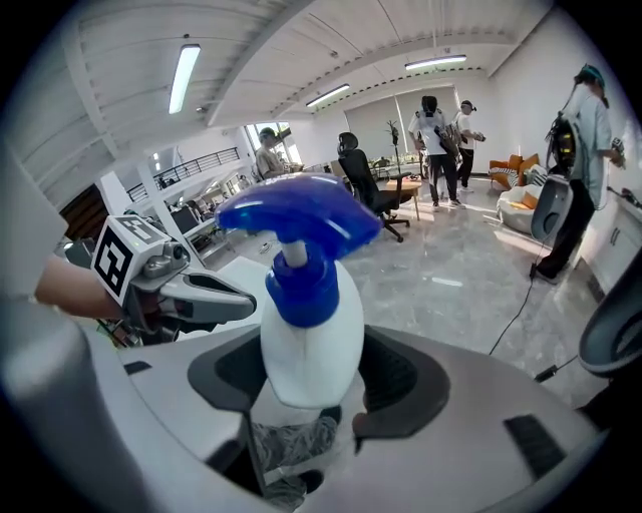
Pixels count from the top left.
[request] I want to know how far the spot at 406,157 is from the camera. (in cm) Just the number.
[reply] 381.8
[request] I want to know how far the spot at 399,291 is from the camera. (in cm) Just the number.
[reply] 106.2
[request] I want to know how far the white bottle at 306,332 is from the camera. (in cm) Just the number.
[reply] 6.7
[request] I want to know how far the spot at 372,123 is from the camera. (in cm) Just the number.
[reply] 368.8
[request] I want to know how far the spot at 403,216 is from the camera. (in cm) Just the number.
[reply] 198.6
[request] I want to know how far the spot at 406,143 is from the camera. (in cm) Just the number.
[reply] 357.0
